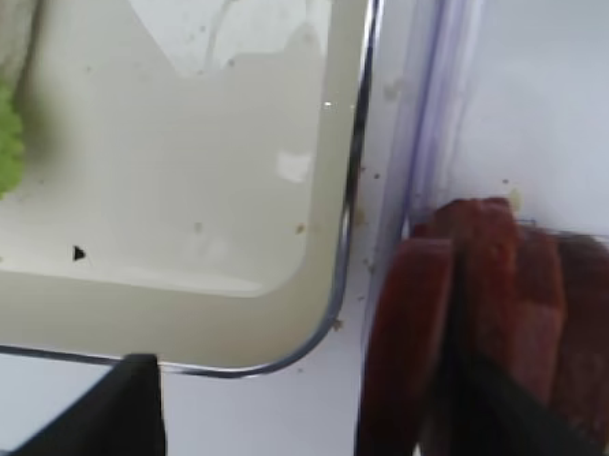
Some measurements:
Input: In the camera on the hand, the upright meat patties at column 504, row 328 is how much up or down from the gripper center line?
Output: Up: 0.01 m
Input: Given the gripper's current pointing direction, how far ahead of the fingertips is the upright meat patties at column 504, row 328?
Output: 0.01 m
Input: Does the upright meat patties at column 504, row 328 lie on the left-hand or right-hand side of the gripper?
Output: Right
